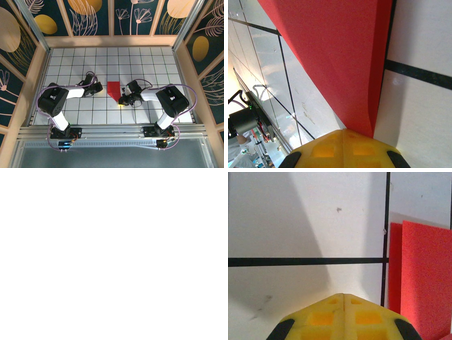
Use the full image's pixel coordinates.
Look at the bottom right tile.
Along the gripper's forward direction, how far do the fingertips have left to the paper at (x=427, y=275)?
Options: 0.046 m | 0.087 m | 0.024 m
0.046 m
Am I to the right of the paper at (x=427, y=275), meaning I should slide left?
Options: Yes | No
No
